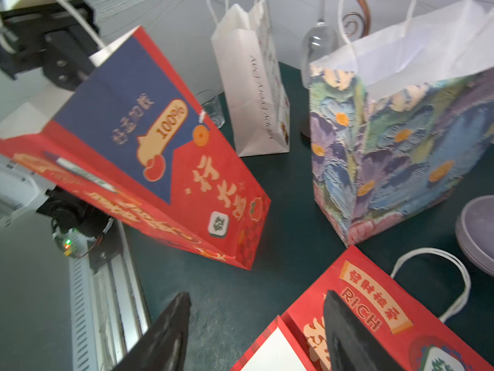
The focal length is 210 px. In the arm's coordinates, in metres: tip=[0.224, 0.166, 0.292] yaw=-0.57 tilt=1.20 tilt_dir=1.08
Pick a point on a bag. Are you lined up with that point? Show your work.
Bag: pixel (413, 101)
Where the gripper would land if it went straight down: (291, 358)
Error right in the picture ~ 0.136 m
Error up in the picture ~ 0.145 m
Picture right, in the arm's axes = (cos(yaw), sin(yaw)) = (cos(-0.57), sin(-0.57)) = (0.842, -0.540)
Picture up, in the arm's axes = (-sin(yaw), cos(yaw)) = (0.540, 0.842)
Move = error right * picture right + error up * picture up = 0.136 * (0.842, -0.540) + 0.145 * (0.540, 0.842) = (0.193, 0.049) m
Goal = tip + move = (0.224, 0.166) + (0.193, 0.049) = (0.417, 0.215) m
Distance to move = sqrt(0.193**2 + 0.049**2) = 0.199 m
Lined up (within 0.02 m)? 0.199 >= 0.02, so no
